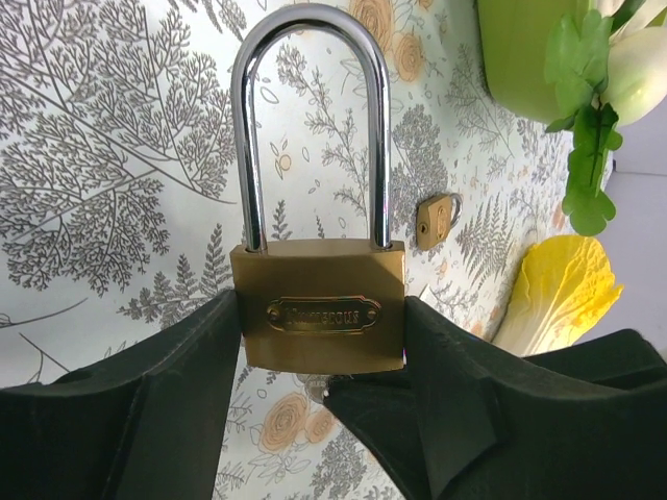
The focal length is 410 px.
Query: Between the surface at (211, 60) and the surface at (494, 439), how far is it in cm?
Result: About 15.9 centimeters.
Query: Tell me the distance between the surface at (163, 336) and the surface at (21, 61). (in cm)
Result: About 9.4 centimeters.
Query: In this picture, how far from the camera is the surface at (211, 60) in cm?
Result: About 16.0 centimeters.
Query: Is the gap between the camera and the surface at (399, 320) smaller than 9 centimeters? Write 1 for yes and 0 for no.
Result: 0
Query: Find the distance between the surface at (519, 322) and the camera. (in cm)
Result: About 49.3 centimeters.
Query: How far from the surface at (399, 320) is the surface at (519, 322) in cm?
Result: About 42.0 centimeters.
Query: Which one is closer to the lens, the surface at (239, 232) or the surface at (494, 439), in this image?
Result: The surface at (494, 439).
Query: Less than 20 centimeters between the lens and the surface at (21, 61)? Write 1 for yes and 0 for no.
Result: 1
